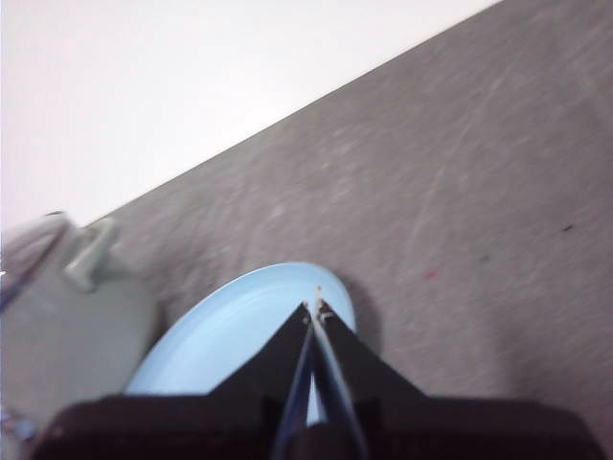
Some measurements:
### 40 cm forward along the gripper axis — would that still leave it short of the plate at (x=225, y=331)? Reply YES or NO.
NO

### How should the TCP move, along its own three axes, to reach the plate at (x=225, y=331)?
You'd move 2.9 in left, 5.6 in down and 7.7 in forward.

